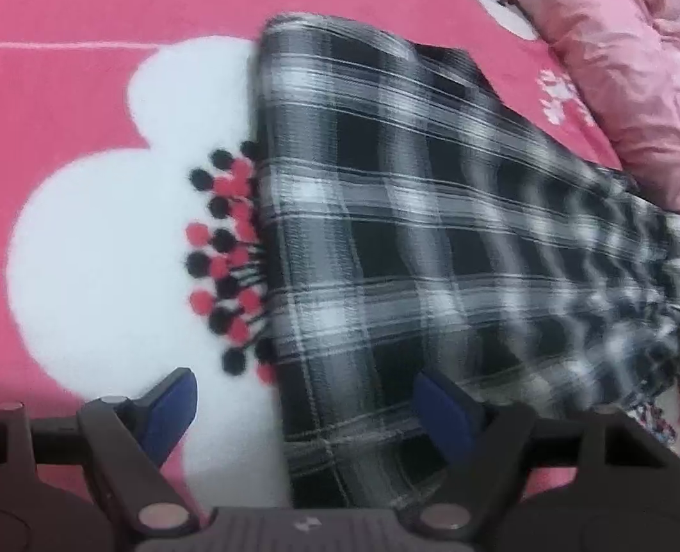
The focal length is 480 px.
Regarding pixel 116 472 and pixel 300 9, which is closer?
pixel 116 472

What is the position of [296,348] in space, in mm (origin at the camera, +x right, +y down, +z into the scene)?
(-17, 29, 186)

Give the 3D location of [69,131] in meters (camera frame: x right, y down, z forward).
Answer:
(-0.107, -0.058, 0.164)

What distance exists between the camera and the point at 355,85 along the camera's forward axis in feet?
0.770

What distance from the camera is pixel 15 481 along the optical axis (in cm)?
5.8

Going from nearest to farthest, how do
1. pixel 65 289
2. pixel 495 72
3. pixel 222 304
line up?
pixel 65 289 < pixel 222 304 < pixel 495 72

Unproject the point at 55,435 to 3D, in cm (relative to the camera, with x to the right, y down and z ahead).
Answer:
(-5.8, 3.3, 8.2)

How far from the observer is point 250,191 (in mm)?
207

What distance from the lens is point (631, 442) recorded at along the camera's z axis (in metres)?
0.079

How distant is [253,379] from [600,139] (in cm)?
44.6

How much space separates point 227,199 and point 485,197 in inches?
6.40

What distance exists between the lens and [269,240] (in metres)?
0.197

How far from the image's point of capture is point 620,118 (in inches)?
16.74

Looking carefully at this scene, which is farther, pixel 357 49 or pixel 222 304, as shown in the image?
pixel 357 49

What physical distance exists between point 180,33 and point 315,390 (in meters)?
0.183

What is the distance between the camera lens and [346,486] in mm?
180

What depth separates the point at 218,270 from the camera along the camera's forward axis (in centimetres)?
18.7

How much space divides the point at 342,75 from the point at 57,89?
13.8 centimetres

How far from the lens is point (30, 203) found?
5.82 inches

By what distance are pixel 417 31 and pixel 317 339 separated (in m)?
0.263

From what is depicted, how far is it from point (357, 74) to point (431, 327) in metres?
0.135

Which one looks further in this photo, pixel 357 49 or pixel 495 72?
pixel 495 72

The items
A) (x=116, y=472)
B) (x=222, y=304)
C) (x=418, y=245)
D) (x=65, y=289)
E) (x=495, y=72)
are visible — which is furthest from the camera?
(x=495, y=72)
